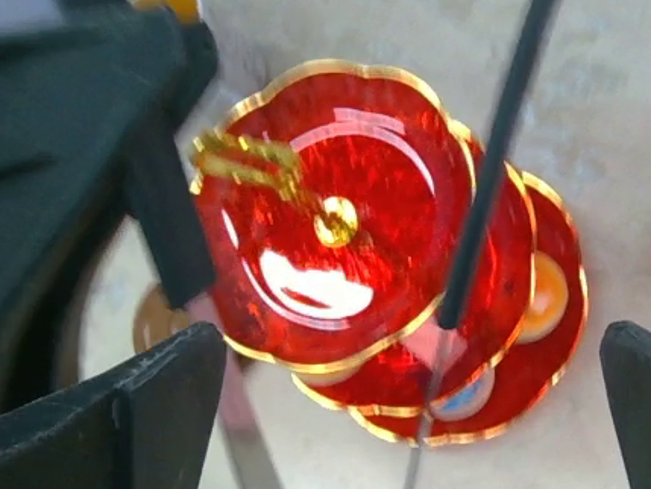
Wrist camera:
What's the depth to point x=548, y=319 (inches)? 19.0
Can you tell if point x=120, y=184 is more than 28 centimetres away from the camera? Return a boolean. false
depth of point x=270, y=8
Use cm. 70.8
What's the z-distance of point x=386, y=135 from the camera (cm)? 34.2
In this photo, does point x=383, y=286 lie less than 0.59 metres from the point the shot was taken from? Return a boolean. true
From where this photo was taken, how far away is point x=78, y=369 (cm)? 19.7
